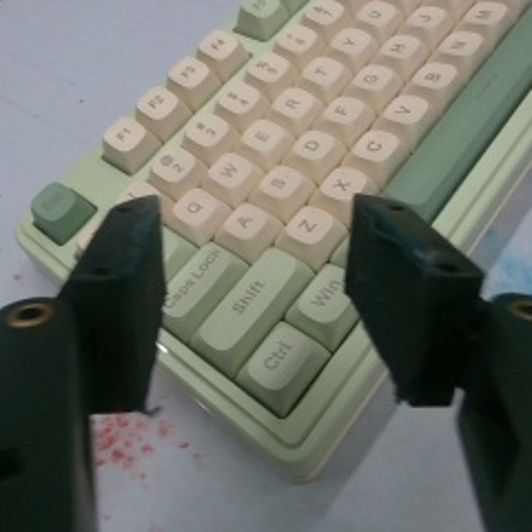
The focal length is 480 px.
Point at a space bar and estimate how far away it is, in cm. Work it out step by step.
Pixel: (435, 171)
Edge pixels: (470, 85), (509, 114)
Apparent size = √((509 − 470)² + (114 − 85)²) = 49 px
True size ≈ 1.6 cm
Depth = focal length × true size ÷ apparent size = 480 × 1.6 ÷ 49 = 15.7 cm
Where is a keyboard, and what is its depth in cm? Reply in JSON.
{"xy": [333, 100], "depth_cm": 17.8}
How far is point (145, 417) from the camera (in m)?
0.165
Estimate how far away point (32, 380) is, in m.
0.064
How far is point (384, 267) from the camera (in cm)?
9.2
